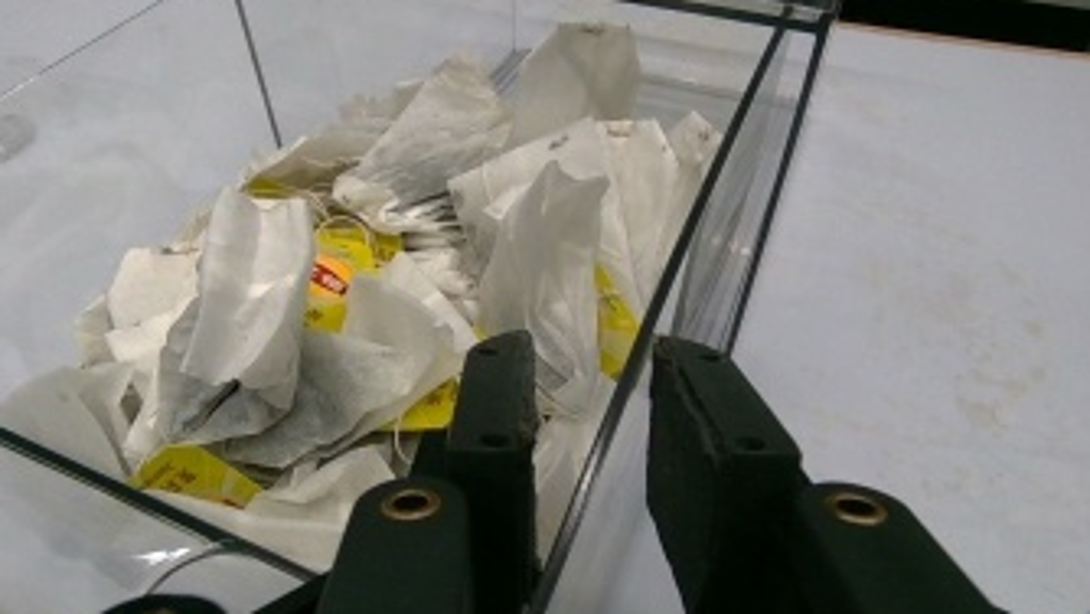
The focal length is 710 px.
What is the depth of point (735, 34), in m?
0.156
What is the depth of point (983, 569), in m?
0.181
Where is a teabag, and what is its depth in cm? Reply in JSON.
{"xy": [536, 295], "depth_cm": 14.1}
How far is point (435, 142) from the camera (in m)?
0.193
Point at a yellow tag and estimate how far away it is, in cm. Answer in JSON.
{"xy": [181, 468], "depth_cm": 12.2}
